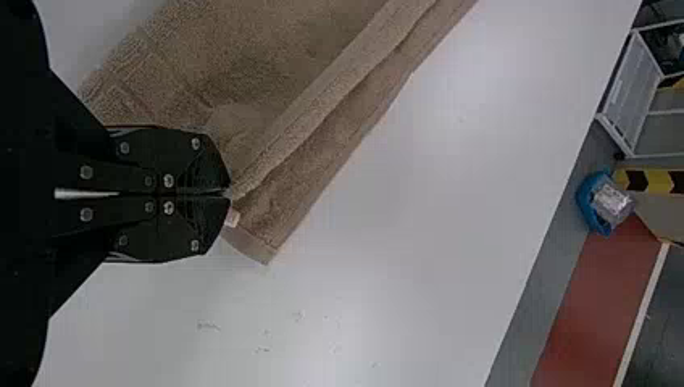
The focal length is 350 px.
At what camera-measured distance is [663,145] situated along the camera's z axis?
5.984 ft

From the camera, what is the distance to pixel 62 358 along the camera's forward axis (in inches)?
8.48

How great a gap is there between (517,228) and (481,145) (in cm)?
11.2

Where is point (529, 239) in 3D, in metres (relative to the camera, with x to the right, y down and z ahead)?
(0.219, 0.057, 0.417)

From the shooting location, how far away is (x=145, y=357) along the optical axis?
23.6 centimetres

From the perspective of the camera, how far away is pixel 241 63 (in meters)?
0.248

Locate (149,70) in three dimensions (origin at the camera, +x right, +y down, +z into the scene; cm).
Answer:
(-12.6, -7.7, 22.1)

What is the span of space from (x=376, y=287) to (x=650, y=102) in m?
2.450

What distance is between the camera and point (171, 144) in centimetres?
15.8

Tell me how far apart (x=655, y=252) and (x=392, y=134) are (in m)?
2.866

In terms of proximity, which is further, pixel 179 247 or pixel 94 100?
pixel 94 100

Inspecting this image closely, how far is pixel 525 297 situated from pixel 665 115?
1.290 meters

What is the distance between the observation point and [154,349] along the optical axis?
23.9 cm

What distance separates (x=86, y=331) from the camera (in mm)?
220

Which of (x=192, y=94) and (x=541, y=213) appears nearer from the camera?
(x=192, y=94)

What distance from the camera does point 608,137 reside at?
1934mm

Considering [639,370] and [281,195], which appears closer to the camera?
[281,195]
